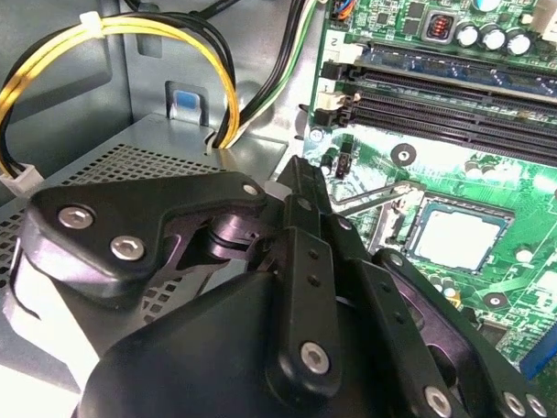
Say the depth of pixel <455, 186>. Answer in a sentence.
The distance from the camera to pixel <455, 186> is 179 millimetres.
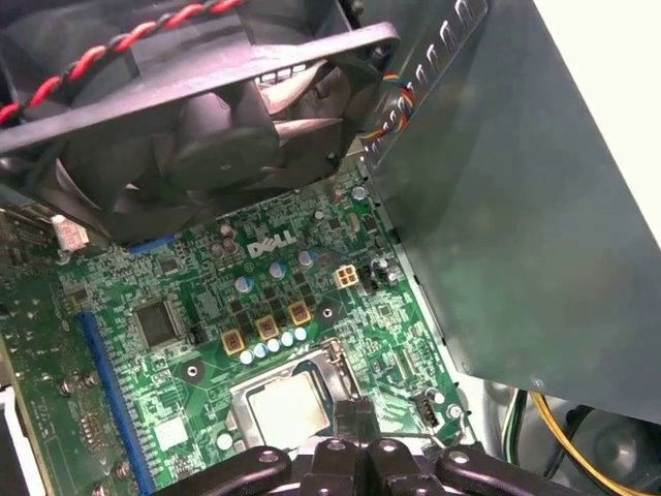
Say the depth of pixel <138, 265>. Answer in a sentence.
The distance from the camera to pixel <138, 265> is 211 millimetres.
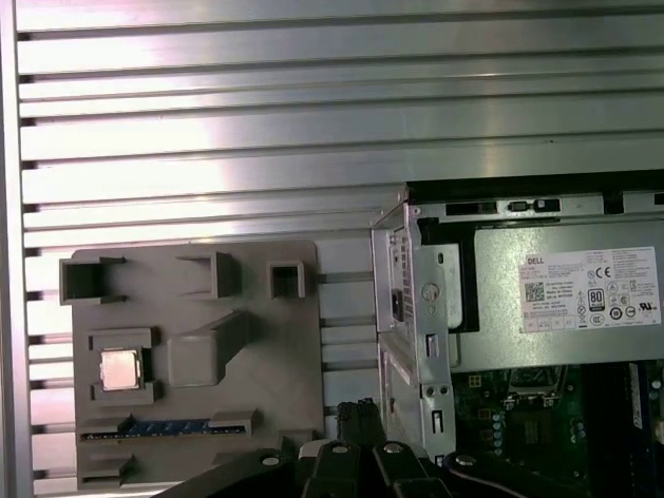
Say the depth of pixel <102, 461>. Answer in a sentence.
The distance from the camera to pixel <102, 461> is 356 millimetres.
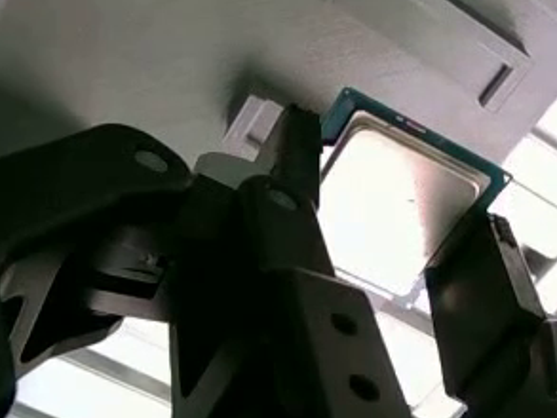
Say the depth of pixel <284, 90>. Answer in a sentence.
The distance from the camera to pixel <284, 90> is 214 millimetres.
